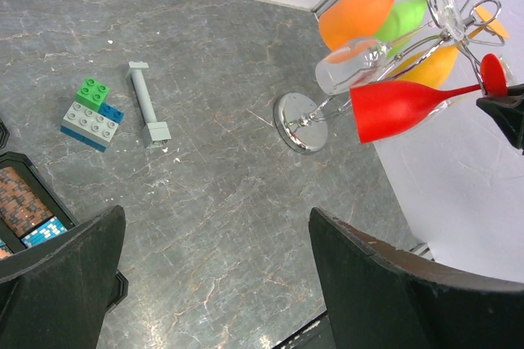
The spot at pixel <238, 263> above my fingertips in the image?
no
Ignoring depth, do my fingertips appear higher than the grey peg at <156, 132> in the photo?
no
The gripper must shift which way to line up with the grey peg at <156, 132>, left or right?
left
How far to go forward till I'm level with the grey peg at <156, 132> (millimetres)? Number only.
268
